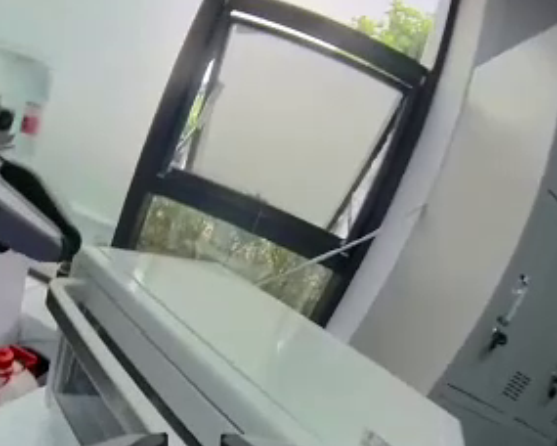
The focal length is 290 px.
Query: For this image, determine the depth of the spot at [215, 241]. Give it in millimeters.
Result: The spot at [215, 241] sits about 1248 mm away.
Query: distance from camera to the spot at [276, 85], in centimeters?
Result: Roughly 129.2 cm.
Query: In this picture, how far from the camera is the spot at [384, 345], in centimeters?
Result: The camera is 77.7 cm from the spot at [384, 345].
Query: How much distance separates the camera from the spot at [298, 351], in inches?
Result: 10.4 in.
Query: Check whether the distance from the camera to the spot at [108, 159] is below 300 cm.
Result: yes
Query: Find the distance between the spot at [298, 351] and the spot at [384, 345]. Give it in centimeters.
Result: Just about 61.7 cm.
